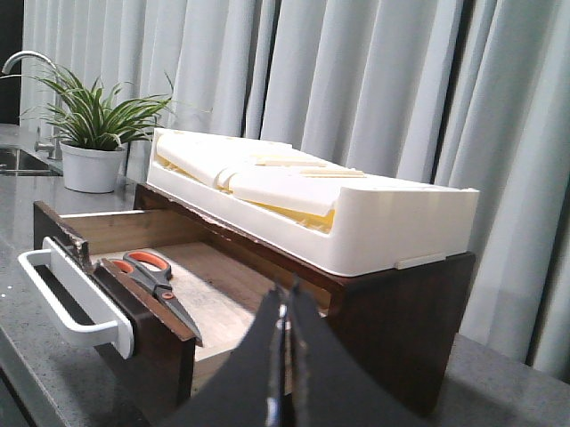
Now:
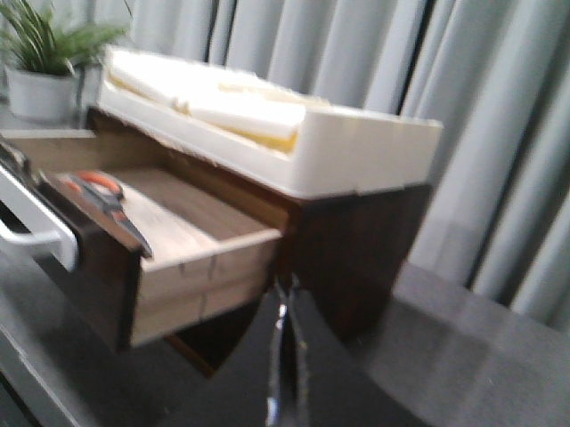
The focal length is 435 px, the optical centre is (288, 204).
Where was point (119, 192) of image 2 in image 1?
[168, 271]
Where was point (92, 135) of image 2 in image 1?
[140, 212]
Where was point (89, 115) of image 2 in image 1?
[138, 192]
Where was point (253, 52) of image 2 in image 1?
[287, 120]
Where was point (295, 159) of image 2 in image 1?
[333, 237]
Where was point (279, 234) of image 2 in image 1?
[321, 313]
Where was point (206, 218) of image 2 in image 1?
[247, 293]
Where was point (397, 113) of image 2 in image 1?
[433, 174]
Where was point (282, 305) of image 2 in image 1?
on the gripper
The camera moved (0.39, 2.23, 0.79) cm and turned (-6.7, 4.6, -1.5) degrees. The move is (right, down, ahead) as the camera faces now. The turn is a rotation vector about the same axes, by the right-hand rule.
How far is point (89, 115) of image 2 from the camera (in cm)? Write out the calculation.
In image 1: (138, 192)
Lens distortion: small
Corrected for the turn = (138, 192) rotated by (6.7, -4.6, 1.5) degrees = (97, 135)
Parallax in y = 135 - 115 = 20 px
Pixels from centre = 135 - 204 = -69 px
Depth = (focal length * move down - pixels from centre * move ahead) / parallax = (435 * 2.23 - (-69) * 0.79) / 20 = (970.05 - (-54.51)) / 20 = 1024.56 / 20 = 51.2 cm
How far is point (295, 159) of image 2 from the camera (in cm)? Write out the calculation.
In image 1: (333, 237)
Lens distortion: small
Corrected for the turn = (333, 237) rotated by (6.7, -4.6, 1.5) degrees = (298, 187)
Parallax in y = 187 - 159 = 28 px
Pixels from centre = 187 - 204 = -17 px
Depth = (focal length * move down - pixels from centre * move ahead) / parallax = (435 * 2.23 - (-17) * 0.79) / 28 = (970.05 - (-13.43)) / 28 = 983.48 / 28 = 35.1 cm
